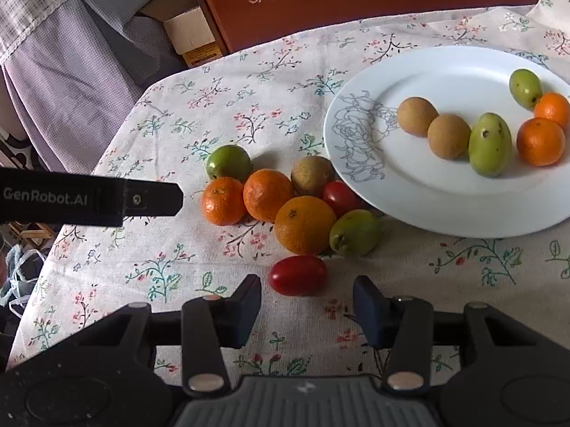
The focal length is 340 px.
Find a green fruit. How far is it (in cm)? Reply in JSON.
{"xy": [356, 233], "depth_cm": 17.2}
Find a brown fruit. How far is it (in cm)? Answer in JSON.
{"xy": [447, 134], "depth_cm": 18.9}
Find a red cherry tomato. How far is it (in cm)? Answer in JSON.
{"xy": [338, 195], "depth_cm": 19.6}
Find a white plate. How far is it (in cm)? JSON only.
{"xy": [392, 167], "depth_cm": 21.0}
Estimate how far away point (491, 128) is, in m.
0.166
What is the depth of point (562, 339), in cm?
11.8
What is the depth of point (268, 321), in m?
0.174
